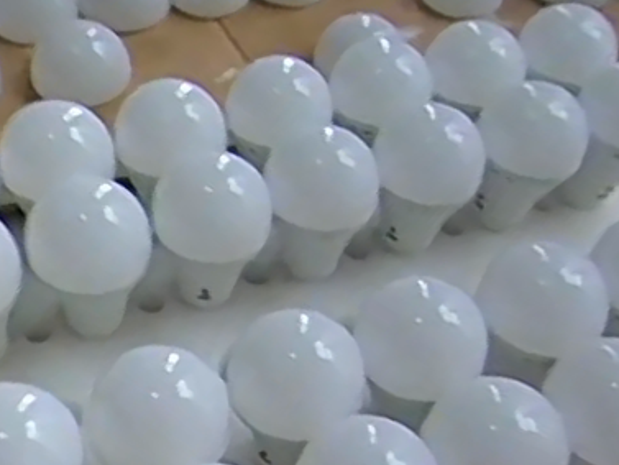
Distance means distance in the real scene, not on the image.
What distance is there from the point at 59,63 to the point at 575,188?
36.3 centimetres

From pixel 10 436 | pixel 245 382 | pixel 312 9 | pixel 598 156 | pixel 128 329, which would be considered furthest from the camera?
pixel 312 9

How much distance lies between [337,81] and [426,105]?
66 mm

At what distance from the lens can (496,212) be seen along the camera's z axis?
67.0cm

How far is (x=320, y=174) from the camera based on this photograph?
0.58 m

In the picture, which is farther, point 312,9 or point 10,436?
point 312,9

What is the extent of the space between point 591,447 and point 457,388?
7.4 cm

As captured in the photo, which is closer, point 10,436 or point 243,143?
point 10,436

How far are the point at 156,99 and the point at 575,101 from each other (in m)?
0.26

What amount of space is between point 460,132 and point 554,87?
0.08 metres

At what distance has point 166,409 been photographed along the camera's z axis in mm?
454

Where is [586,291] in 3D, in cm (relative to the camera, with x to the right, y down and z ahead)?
(14.4, 3.1, 54.0)

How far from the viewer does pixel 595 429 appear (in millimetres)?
498

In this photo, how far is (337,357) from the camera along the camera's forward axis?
0.49 metres

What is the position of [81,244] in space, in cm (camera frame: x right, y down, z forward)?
(-12.0, 0.6, 52.2)

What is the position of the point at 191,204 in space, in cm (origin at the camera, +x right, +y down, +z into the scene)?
(-6.5, -1.5, 54.8)

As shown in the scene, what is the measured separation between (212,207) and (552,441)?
8.29 inches

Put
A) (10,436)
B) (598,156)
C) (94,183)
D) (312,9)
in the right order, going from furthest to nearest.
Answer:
(312,9), (598,156), (94,183), (10,436)

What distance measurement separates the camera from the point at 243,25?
2.505ft

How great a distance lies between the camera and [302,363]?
18.91 inches

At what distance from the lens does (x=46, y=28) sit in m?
0.70

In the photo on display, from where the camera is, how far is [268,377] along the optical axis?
18.70 inches

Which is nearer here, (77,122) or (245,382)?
(245,382)
